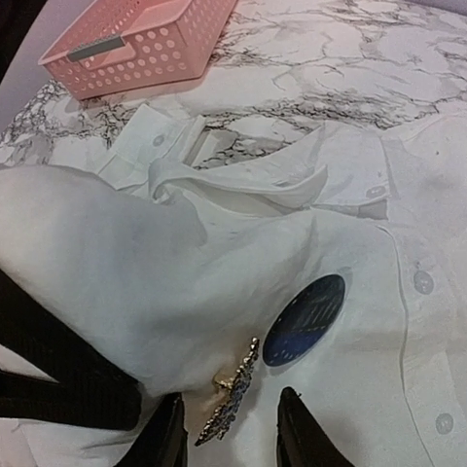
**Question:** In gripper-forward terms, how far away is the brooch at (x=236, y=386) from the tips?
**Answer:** It's 13mm.

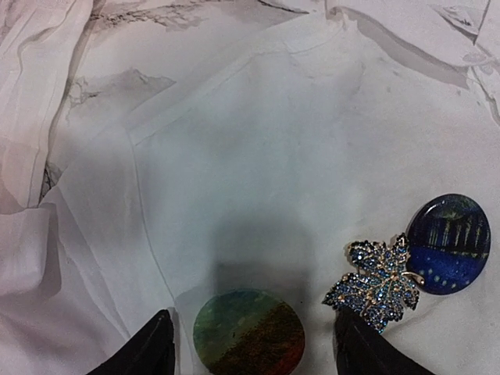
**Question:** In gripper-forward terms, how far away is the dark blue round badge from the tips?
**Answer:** It's 10mm.

